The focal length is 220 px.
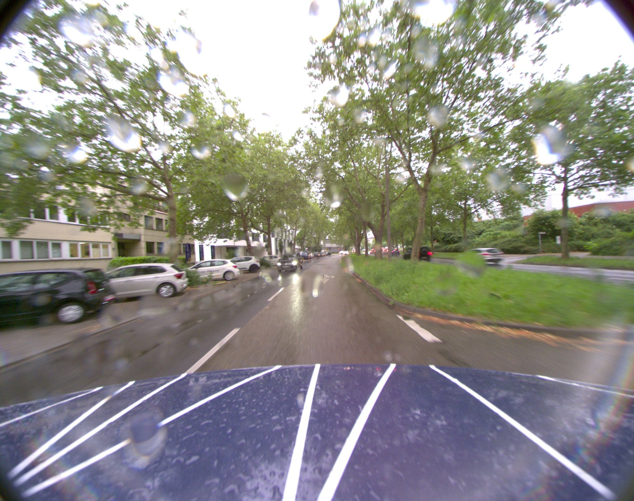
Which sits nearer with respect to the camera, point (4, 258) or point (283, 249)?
point (4, 258)

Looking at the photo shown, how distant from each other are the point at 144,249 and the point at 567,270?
36.2 meters

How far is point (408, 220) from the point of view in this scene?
124 ft

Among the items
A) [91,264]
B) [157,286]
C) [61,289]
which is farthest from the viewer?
[91,264]

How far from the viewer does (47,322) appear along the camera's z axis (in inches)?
224

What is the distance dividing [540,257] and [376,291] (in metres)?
22.7

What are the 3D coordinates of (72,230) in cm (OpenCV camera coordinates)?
(-1937, -181, 1753)

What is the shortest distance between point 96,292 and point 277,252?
61.5 m

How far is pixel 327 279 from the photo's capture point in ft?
44.3

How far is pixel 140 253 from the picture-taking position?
2333 cm

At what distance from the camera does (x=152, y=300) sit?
9401mm

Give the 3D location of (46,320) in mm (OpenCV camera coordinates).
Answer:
(-6879, 1696, 5643)

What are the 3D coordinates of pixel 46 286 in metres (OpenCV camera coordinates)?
(-6.99, 0.87, 5.72)

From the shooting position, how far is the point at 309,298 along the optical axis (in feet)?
26.3

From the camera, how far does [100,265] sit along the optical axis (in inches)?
771

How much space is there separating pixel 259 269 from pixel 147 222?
17.4m

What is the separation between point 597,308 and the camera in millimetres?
4087

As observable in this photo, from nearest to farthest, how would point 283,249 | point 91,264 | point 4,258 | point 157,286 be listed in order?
point 157,286 → point 4,258 → point 91,264 → point 283,249

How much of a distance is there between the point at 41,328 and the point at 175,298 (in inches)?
152

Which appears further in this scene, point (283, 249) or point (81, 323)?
point (283, 249)

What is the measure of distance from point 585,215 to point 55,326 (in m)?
48.7

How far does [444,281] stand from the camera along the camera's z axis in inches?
283

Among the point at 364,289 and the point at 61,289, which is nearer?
the point at 61,289
